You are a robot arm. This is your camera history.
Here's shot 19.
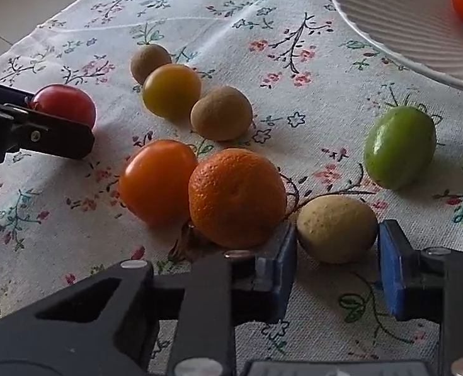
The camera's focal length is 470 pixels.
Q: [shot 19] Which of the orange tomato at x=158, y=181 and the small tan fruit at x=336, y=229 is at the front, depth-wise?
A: The small tan fruit.
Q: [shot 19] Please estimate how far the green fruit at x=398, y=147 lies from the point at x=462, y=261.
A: ~81 millimeters.
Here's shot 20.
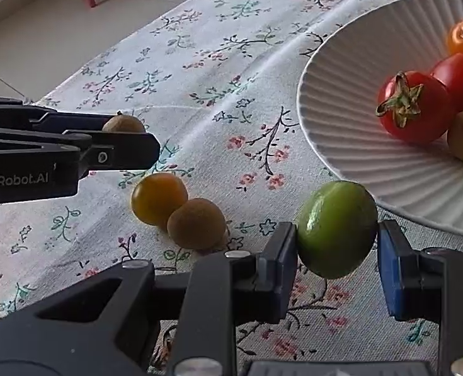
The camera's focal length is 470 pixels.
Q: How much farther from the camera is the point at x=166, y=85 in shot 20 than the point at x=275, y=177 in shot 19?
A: 191 millimeters.
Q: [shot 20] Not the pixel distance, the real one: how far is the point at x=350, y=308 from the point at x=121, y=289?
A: ~124 millimeters.
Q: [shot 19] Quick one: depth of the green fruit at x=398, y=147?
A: ~163 millimeters.
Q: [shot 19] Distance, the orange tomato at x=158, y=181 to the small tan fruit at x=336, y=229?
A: ~78 millimeters.
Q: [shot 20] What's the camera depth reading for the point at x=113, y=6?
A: ~1606 millimeters.
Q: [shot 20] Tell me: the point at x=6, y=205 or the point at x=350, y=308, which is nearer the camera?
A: The point at x=350, y=308.
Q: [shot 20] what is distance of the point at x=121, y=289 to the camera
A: ~85 millimeters.
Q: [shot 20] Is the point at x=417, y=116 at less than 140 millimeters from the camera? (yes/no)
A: No.
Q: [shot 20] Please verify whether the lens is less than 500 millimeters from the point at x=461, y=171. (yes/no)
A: Yes.
